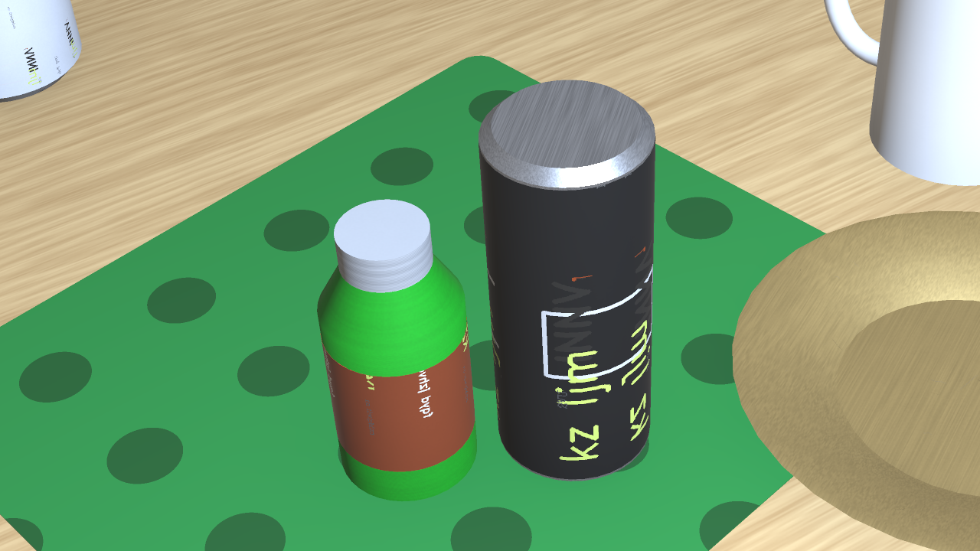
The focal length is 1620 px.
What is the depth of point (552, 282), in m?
0.491
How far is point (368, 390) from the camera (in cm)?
51.8
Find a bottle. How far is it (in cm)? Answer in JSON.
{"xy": [397, 356], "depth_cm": 50.6}
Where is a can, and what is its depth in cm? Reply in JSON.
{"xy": [570, 275], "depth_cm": 48.8}
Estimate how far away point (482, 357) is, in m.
0.602
